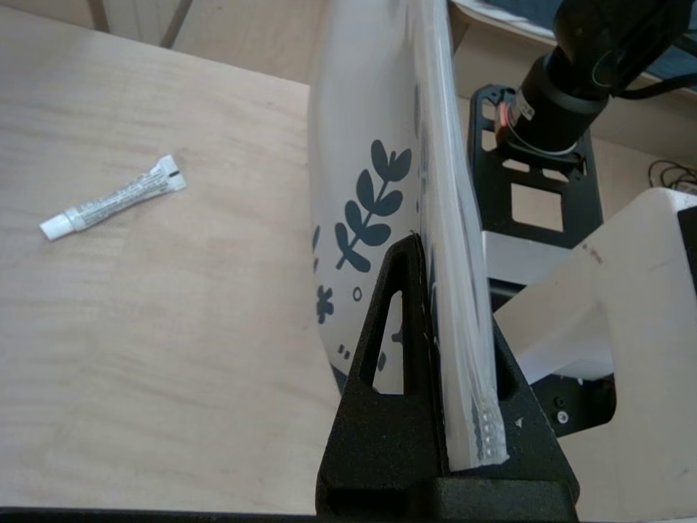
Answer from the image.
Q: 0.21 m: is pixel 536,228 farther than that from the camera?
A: yes
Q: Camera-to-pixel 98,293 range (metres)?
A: 0.247
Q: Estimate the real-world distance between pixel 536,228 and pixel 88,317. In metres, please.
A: 0.400
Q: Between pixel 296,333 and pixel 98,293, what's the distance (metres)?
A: 0.102
